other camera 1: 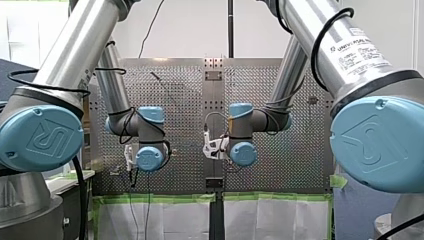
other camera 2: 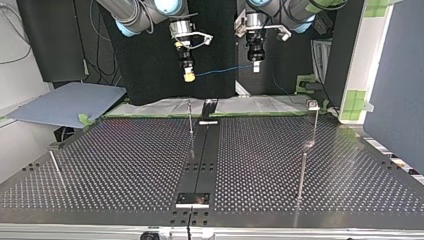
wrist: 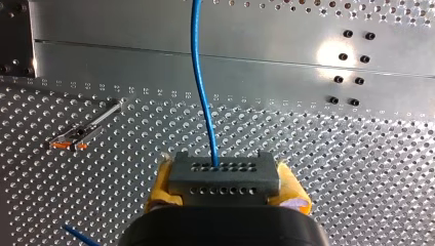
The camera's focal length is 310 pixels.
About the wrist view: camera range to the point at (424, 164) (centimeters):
47
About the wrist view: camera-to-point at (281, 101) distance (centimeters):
44
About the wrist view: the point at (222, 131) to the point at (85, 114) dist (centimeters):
20
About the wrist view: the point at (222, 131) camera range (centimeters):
46
